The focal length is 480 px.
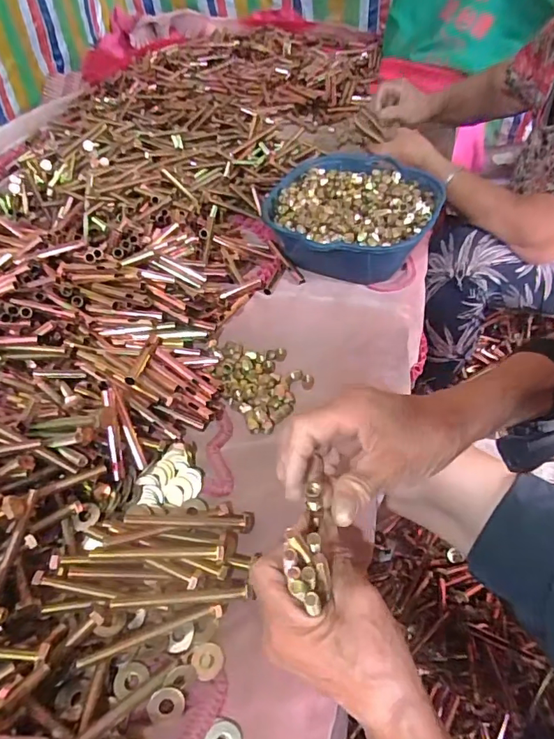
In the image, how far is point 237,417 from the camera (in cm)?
50.1

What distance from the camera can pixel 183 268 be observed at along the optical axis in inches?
23.23

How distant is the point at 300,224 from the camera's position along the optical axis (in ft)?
2.037

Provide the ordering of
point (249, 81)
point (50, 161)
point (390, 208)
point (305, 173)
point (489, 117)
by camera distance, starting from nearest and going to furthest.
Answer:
point (390, 208), point (305, 173), point (50, 161), point (489, 117), point (249, 81)

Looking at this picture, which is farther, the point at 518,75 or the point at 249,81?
the point at 249,81

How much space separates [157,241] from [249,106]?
0.616 meters

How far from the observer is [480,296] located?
0.709m

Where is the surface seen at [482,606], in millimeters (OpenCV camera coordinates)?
(286, 329, 661)

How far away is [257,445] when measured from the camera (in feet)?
1.528

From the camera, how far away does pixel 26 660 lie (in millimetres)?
318

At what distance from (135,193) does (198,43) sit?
754 millimetres

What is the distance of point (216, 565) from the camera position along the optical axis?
0.384 m

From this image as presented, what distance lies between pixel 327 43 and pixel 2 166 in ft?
2.814

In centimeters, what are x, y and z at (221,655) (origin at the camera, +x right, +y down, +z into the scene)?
(-4.1, 21.4, 35.6)

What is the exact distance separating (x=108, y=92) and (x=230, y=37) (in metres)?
0.373

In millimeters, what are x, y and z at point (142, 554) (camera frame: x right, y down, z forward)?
(-107, 147, 378)

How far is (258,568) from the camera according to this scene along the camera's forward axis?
1.049 feet

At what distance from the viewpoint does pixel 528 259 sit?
68.8cm

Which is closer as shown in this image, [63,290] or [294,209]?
[63,290]

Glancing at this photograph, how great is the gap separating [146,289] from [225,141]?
545 mm

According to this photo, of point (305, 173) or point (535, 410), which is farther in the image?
point (305, 173)

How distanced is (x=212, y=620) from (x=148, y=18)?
1.489 m

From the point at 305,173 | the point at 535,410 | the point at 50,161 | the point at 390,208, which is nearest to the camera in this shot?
the point at 535,410
